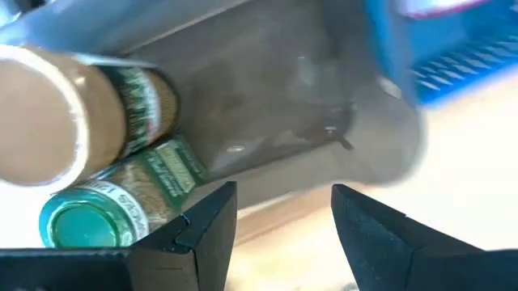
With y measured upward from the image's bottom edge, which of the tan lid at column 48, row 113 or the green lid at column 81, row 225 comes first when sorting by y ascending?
the green lid
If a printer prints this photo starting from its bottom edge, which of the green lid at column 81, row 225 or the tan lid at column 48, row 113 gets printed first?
the green lid
